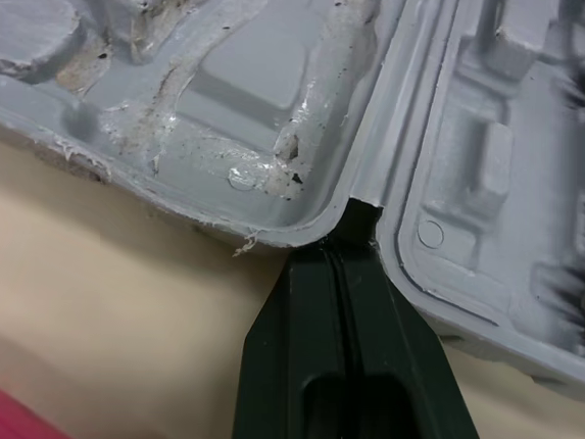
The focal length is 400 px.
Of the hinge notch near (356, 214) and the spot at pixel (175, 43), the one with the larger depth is the spot at pixel (175, 43).
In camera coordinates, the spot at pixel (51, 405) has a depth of 9.1 cm.
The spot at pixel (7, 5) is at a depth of 9.5 cm.
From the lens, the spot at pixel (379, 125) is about 9.6 cm away.
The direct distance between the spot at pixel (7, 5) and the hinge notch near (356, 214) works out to 9.6 cm.
